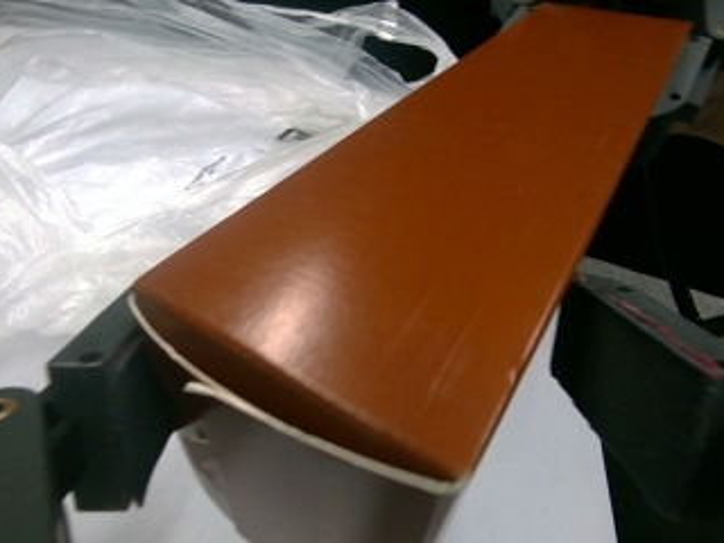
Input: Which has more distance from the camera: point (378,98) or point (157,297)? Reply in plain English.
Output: Of point (157,297) and point (378,98), the one farther from the camera is point (378,98).
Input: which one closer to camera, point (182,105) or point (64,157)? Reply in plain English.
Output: Of the two, point (182,105) and point (64,157), the one nearest the camera is point (64,157).
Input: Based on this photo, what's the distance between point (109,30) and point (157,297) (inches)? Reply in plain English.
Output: The distance of point (109,30) from point (157,297) is about 11.5 inches.
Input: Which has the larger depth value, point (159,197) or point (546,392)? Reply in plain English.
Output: Measured from the camera, the farther of point (159,197) and point (546,392) is point (159,197).
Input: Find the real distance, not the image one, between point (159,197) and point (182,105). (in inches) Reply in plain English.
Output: The distance separating point (159,197) and point (182,105) is roughly 3.9 inches.
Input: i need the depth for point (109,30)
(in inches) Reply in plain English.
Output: The distance from the camera to point (109,30) is 11.2 inches.
